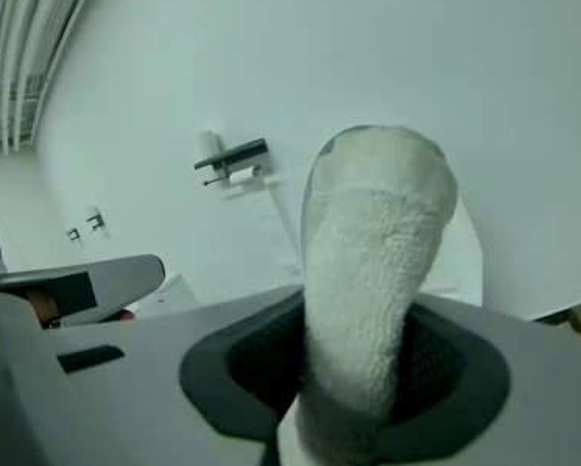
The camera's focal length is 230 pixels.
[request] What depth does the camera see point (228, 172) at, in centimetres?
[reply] approximately 82.7 cm
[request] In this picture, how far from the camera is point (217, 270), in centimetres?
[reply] approximately 124.7 cm
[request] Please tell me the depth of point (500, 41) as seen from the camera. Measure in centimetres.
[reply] approximately 32.0 cm
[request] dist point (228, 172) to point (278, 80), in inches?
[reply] approximately 14.2 in
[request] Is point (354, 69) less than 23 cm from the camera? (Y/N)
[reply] N
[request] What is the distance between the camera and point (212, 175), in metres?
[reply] approximately 0.976 m
